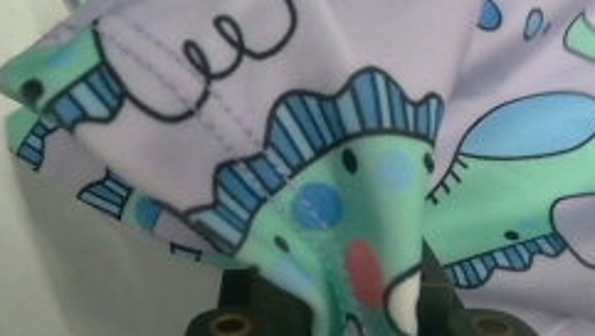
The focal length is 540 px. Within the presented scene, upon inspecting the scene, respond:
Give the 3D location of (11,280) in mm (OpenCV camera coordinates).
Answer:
(-64, 25, 115)

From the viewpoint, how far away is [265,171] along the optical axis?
0.081 m

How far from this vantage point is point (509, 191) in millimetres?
106

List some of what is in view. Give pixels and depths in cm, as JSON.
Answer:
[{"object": "seahorse-print cloth", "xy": [492, 97], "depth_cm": 11.0}]

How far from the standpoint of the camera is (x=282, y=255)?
81 mm

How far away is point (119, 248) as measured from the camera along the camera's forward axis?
0.394 ft

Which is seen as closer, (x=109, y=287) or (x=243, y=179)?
(x=243, y=179)

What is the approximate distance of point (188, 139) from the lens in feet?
0.251

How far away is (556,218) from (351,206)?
4.9 cm

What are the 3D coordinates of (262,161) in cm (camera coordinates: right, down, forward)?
(-0.5, -0.1, 8.1)

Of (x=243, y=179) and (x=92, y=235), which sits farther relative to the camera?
(x=92, y=235)

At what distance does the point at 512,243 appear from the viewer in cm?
10.3

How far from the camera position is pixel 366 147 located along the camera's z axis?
0.082 metres

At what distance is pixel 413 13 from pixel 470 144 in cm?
3.1

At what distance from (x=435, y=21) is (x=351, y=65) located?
0.70 inches

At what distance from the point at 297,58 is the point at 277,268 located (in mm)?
32

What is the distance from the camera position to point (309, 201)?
0.271ft
